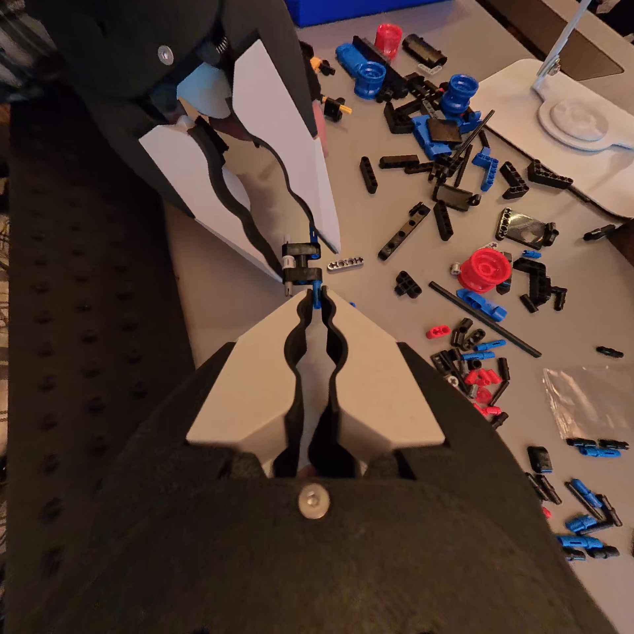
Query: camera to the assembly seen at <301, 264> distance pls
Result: Roughly 154 millimeters.
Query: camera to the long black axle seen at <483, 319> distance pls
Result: Roughly 205 millimeters.
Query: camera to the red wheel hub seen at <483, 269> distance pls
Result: Roughly 211 millimeters.
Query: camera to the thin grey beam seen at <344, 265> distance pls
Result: Roughly 213 millimeters.
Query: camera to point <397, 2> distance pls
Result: Roughly 366 millimeters.
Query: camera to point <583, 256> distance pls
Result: Roughly 239 millimeters.
